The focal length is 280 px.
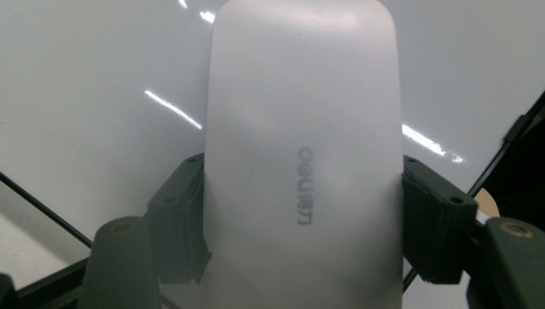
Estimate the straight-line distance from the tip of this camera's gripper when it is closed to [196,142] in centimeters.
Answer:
4.4

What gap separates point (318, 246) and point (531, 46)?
4.46 inches

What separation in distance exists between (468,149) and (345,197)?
0.064 m

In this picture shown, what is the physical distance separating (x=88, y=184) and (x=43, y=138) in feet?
0.099

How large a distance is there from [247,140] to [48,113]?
104 mm

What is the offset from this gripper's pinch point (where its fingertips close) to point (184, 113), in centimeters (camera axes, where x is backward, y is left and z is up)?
(-0.8, 4.7, 2.4)

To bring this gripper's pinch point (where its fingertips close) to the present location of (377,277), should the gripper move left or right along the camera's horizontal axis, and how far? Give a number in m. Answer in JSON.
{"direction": "right", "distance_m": 0.022}

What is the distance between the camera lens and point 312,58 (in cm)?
8.7

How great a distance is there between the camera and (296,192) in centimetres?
8.2

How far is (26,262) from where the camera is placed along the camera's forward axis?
5.27 inches

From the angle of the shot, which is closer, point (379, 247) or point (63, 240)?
point (379, 247)

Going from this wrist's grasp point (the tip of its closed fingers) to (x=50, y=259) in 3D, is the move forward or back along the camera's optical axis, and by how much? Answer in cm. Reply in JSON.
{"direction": "forward", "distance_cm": 2.6}

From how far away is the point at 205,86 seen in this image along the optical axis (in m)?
0.120

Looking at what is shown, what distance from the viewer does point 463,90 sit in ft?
0.359

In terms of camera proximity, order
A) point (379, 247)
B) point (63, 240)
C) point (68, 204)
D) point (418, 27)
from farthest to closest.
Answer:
1. point (63, 240)
2. point (68, 204)
3. point (418, 27)
4. point (379, 247)

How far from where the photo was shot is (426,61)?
11.2 cm

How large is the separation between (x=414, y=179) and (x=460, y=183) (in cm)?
4.4

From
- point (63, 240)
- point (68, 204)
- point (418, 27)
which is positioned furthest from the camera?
point (63, 240)

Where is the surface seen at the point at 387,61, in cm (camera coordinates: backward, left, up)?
(-8.8, -3.7, 3.0)

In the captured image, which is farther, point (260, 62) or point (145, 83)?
point (145, 83)

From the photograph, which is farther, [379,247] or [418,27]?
[418,27]

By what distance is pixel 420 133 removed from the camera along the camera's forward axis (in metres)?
0.111

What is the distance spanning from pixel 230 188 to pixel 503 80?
113mm

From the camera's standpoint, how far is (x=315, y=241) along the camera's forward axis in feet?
0.265

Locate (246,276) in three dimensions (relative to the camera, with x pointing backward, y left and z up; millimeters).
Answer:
(-81, 8, -36)

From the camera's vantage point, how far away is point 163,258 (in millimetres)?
71

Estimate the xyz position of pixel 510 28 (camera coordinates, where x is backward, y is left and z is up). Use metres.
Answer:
(-0.108, -0.093, 0.049)
